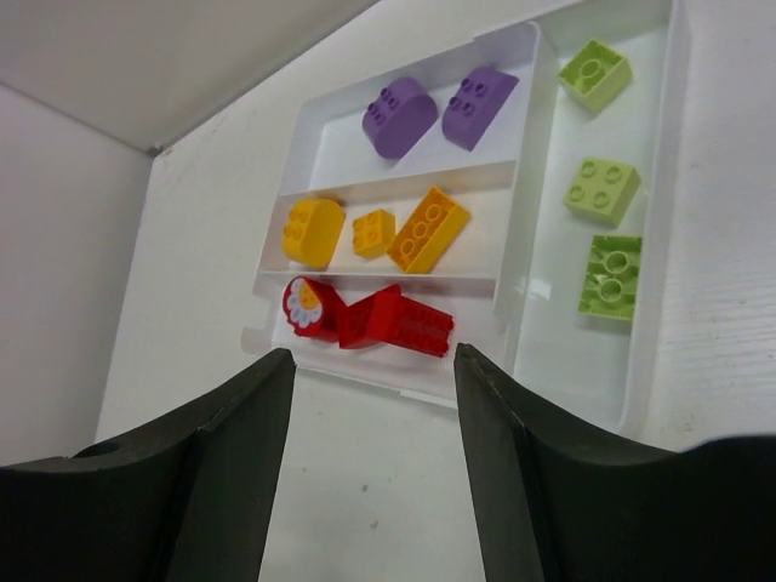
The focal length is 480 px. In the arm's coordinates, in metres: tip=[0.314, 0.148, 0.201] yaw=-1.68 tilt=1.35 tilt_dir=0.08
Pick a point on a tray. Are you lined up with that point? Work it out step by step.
Tray: at (570, 352)
Where the gripper would land if it went straight down: (578, 421)
Gap right in the image ~ 0.003 m
Gap up in the image ~ 0.041 m
Image right, in the arm's axes = (cos(yaw), sin(yaw)) = (cos(-1.68), sin(-1.68)) = (-0.109, -0.994)
Image up, in the arm's axes = (-sin(yaw), cos(yaw)) = (0.994, -0.109)
Move = gap right * image right + gap up * image up = 0.003 * (-0.109, -0.994) + 0.041 * (0.994, -0.109) = (0.040, -0.007) m
Goal = tip + move = (0.314, 0.148) + (0.040, -0.007) = (0.354, 0.141) m
Distance to move = sqrt(0.040**2 + (-0.007)**2) = 0.041 m
Lined up (within 0.02 m)? 0.041 >= 0.02, so no
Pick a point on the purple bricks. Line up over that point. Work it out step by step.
Purple bricks: at (400, 115)
Where the gripper would land if it went straight down: (578, 421)
Gap right in the image ~ -0.086 m
Gap up in the image ~ 0.245 m
Image right, in the arm's axes = (cos(yaw), sin(yaw)) = (cos(-1.68), sin(-1.68)) = (-0.109, -0.994)
Image up, in the arm's axes = (-sin(yaw), cos(yaw)) = (0.994, -0.109)
Move = gap right * image right + gap up * image up = -0.086 * (-0.109, -0.994) + 0.245 * (0.994, -0.109) = (0.253, 0.059) m
Goal = tip + move = (0.314, 0.148) + (0.253, 0.059) = (0.567, 0.207) m
Distance to move = sqrt(0.253**2 + 0.059**2) = 0.260 m
Lined up before the move (within 0.02 m)? 0.260 >= 0.02, so no
